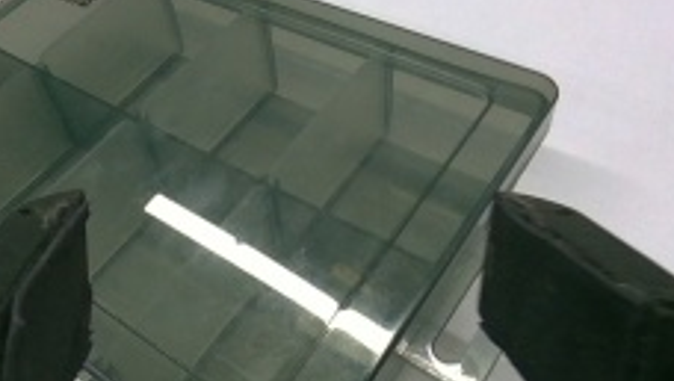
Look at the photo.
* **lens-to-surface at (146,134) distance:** 18.2 cm
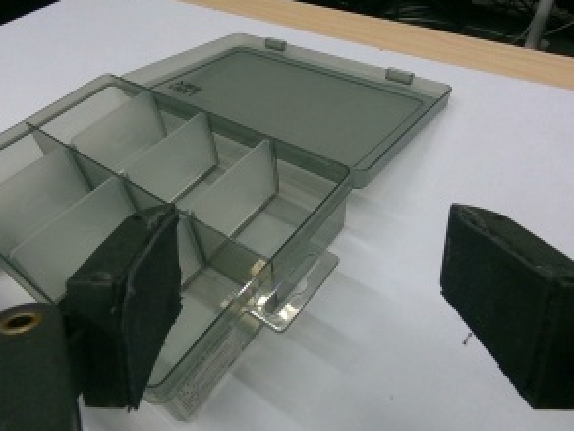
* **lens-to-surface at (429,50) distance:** 40.2 cm
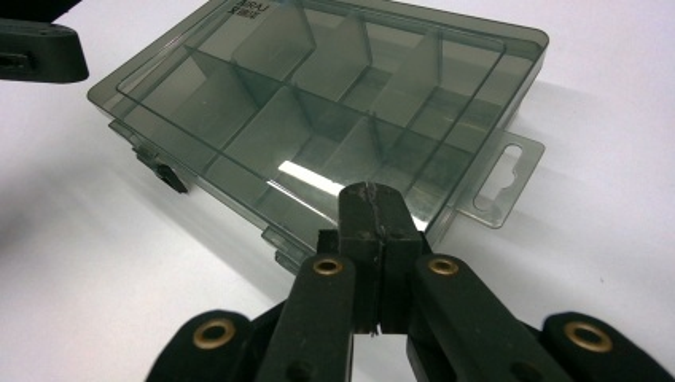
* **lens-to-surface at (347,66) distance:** 20.9 cm
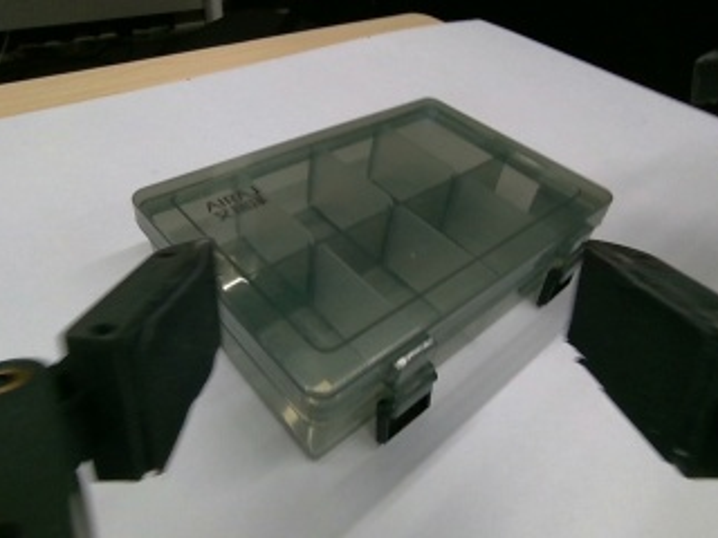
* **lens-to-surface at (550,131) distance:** 40.8 cm
